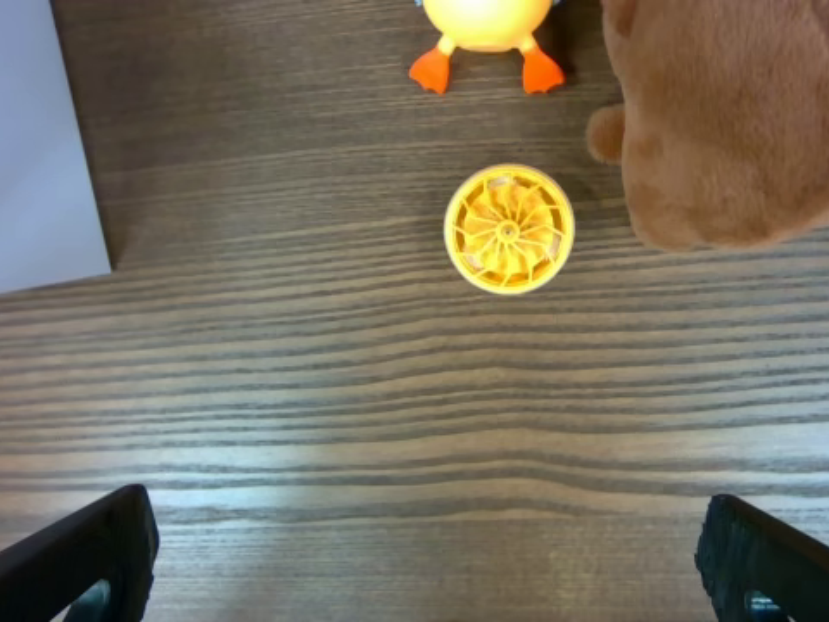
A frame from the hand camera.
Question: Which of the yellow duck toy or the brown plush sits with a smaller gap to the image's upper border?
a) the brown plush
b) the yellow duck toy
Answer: b)

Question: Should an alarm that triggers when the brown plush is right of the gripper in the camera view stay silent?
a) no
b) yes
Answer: a)

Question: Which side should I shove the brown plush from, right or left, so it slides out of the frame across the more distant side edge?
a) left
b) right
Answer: b)

